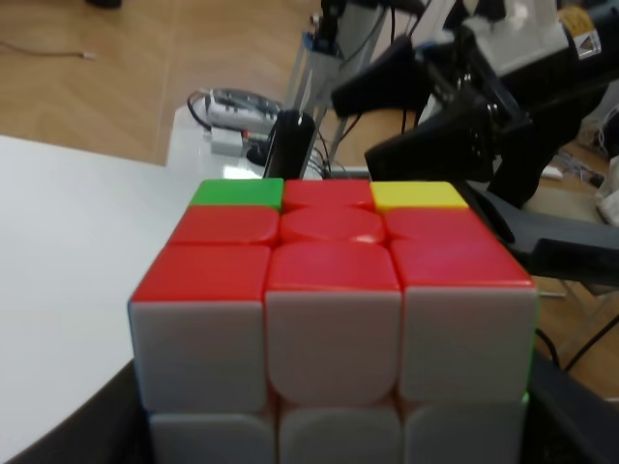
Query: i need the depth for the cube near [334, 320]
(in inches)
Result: 2.9 inches
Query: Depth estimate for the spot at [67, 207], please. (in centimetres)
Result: 57.6 centimetres
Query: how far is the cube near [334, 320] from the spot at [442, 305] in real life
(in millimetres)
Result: 14 millimetres
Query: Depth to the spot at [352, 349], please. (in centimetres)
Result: 7.6 centimetres
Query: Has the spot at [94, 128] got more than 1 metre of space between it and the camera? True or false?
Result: True
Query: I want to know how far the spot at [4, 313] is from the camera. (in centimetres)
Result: 45.6 centimetres
